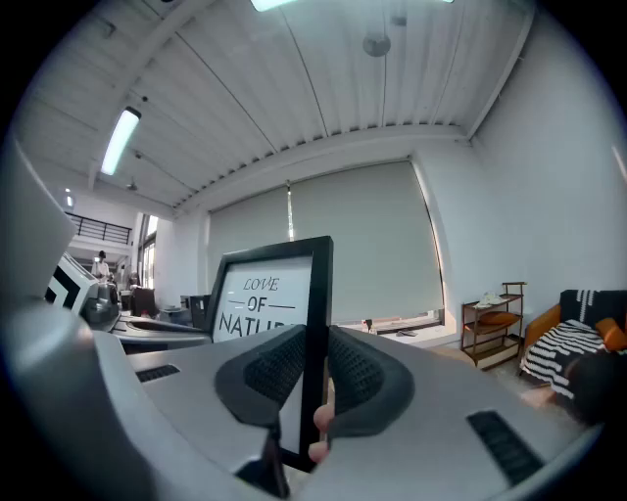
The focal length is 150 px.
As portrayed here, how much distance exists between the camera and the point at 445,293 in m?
1.443

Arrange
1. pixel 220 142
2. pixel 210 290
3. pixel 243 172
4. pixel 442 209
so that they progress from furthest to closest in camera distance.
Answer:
pixel 210 290 > pixel 243 172 > pixel 220 142 > pixel 442 209

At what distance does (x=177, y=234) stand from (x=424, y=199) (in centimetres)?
469.3

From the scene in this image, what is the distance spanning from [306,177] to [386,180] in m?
1.171

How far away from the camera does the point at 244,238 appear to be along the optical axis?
2.326 m

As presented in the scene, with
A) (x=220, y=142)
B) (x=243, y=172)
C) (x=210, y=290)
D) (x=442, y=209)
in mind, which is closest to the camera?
(x=442, y=209)

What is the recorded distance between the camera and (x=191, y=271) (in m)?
2.332

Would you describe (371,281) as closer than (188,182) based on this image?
Yes

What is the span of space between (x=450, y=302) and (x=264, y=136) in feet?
10.381

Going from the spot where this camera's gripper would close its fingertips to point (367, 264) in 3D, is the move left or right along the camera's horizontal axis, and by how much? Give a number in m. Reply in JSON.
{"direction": "right", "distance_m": 0.647}

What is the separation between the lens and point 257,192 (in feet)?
7.715

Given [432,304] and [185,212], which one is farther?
[185,212]

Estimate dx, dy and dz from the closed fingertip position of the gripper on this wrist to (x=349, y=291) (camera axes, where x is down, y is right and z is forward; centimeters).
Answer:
(44.2, 42.0, 167.8)

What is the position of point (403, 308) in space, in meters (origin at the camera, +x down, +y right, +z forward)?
(0.698, 1.057, 1.588)

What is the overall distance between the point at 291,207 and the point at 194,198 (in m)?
2.219

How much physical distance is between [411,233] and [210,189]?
339.3cm

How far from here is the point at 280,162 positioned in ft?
6.390

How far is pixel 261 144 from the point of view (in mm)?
1779

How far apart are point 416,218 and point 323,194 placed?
1298mm

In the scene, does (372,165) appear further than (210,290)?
No

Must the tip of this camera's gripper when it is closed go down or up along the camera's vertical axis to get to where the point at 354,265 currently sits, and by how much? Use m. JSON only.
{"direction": "down", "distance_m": 0.127}

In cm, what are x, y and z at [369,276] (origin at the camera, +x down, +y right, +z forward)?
(30.8, 65.9, 174.5)

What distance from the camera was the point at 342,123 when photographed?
1596 mm

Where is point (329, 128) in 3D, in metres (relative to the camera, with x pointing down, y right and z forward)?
(-1.656, 0.186, 1.667)

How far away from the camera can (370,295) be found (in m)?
1.713

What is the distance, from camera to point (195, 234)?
2.442 meters

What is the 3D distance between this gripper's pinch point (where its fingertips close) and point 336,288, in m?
1.793
